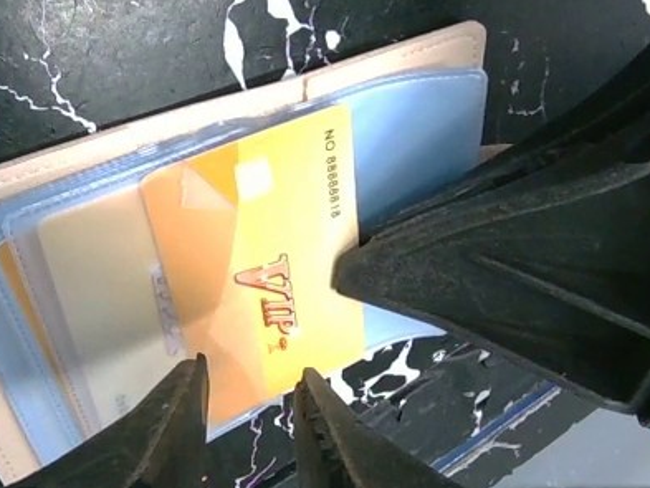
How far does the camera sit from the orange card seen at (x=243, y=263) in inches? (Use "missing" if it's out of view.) around 6.5in
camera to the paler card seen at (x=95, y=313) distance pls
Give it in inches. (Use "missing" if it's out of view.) around 5.8in
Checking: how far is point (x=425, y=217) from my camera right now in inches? around 6.6in
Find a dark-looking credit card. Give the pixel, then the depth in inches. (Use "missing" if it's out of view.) missing
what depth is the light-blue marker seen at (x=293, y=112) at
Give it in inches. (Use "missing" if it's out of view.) missing
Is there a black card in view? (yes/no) no
